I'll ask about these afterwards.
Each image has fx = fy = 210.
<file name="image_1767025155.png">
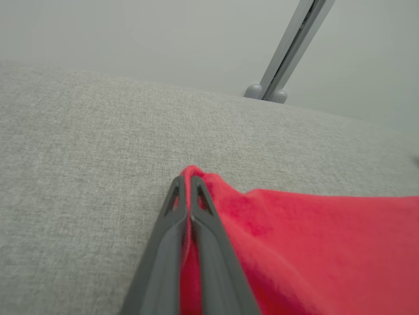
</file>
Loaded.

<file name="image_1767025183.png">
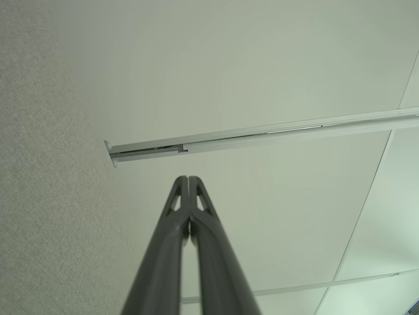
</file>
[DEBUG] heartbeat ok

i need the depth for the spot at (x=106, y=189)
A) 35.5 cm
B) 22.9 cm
A) 35.5 cm
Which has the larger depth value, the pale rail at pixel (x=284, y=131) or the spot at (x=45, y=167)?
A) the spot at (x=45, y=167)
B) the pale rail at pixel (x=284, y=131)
B) the pale rail at pixel (x=284, y=131)
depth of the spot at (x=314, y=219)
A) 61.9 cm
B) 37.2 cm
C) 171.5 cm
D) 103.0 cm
D) 103.0 cm
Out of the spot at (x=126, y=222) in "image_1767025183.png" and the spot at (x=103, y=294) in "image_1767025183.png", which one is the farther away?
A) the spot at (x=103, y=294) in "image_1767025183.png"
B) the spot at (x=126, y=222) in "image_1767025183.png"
B) the spot at (x=126, y=222) in "image_1767025183.png"
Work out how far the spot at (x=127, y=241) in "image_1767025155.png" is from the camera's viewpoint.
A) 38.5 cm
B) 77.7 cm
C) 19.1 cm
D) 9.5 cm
D) 9.5 cm
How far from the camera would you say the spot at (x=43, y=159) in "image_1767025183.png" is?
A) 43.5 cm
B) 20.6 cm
B) 20.6 cm
